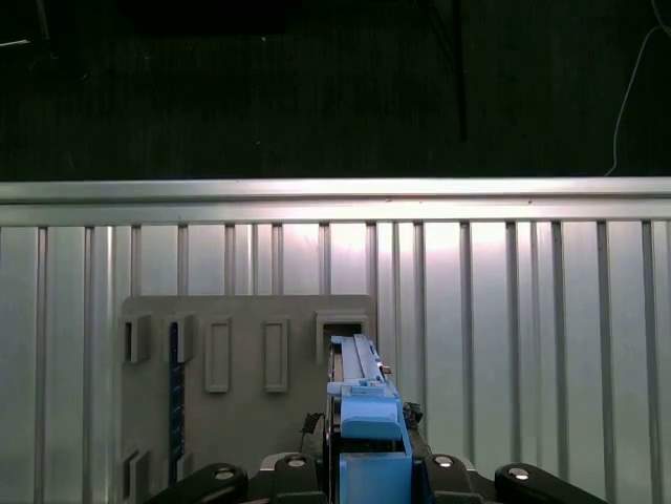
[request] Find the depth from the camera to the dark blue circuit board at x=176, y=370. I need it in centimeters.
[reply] 31.9 cm
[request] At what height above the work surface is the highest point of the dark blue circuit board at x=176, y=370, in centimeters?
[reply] 2.7 cm
